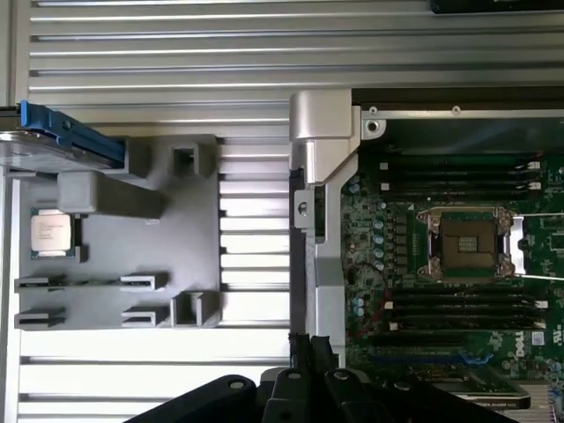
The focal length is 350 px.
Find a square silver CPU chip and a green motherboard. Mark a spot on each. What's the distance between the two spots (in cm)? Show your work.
Square silver CPU chip: pixel (51, 225), depth ≈ 35.8 cm
Green motherboard: pixel (453, 255), depth ≈ 35.1 cm
Offset across the image ≈ 41.6 cm
Depth offset = 35.8 - 35.1 = 0.7 cm
Total distance = sqrt(offset across the image^2 + depth offset^2) = sqrt(41.6^2 + 0.7^2) = 41.6 cm
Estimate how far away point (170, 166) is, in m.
0.34
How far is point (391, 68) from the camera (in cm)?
38.2
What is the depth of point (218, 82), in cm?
38.4
